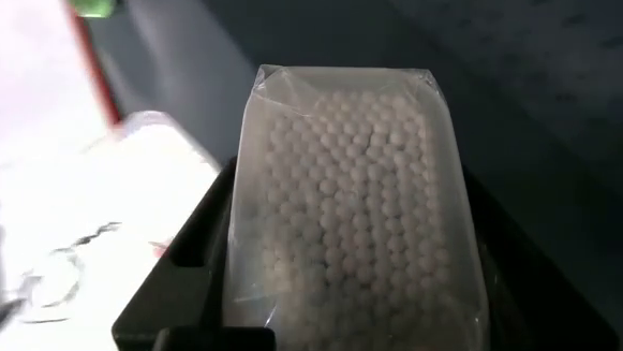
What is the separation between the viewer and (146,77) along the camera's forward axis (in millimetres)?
374

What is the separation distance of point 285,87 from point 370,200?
4.2cm

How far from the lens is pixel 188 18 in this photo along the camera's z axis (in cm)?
41.1

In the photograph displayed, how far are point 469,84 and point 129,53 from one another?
354 millimetres

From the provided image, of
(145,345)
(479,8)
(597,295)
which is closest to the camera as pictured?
(145,345)

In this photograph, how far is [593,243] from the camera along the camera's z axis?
0.764ft

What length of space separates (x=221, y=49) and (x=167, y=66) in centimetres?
5.9

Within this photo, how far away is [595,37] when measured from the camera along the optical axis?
21.4cm

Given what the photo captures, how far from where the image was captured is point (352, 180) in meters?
0.09

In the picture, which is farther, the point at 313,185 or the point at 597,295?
the point at 597,295

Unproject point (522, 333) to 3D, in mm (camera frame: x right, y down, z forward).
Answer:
(41, 31, 69)

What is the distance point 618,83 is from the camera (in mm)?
214

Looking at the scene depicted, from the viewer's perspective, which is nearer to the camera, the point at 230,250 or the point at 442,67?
the point at 230,250

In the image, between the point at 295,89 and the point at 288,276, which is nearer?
the point at 288,276

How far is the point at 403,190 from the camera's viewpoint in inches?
3.66

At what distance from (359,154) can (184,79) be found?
1.038 feet

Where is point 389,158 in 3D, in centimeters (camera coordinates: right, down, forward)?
(2.1, -0.5, 9.6)

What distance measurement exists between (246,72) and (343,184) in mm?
294

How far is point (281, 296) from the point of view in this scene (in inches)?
3.21

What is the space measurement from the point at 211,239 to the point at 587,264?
0.818 feet

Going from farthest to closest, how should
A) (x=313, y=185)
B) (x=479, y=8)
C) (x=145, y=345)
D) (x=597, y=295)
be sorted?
(x=479, y=8) → (x=597, y=295) → (x=313, y=185) → (x=145, y=345)

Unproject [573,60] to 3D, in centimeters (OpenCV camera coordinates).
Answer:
(17.3, -7.6, 23.2)

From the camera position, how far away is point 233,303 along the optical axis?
0.267ft
